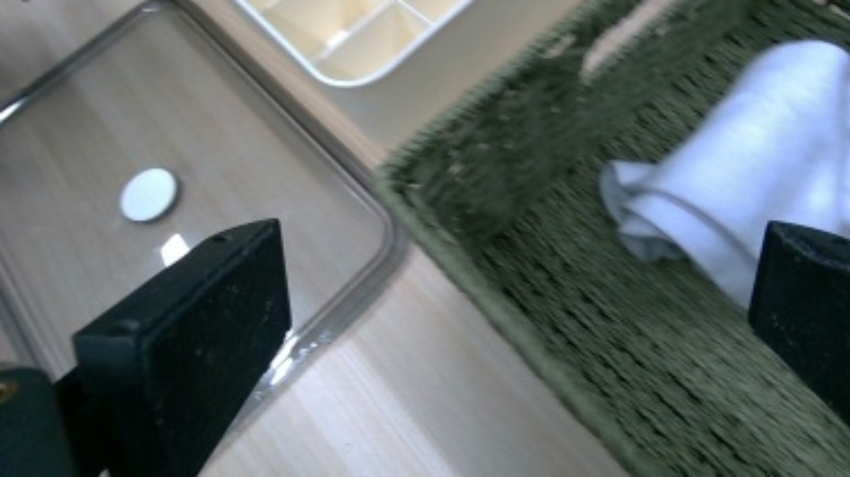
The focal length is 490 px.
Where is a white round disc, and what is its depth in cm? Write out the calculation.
Pixel: (149, 192)
Edge pixels: (127, 217), (170, 174)
Apparent size = sqrt((170 - 127)^2 + (217 - 174)^2) = 61 px
True size: about 3.5 cm
Depth = focal length * true size / apparent size = 490 * 3.5 / 61 = 28.1 cm
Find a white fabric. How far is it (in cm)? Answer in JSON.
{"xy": [772, 163], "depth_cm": 18.2}
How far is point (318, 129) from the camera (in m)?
0.30
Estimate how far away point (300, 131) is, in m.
0.30
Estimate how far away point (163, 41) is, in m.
0.36
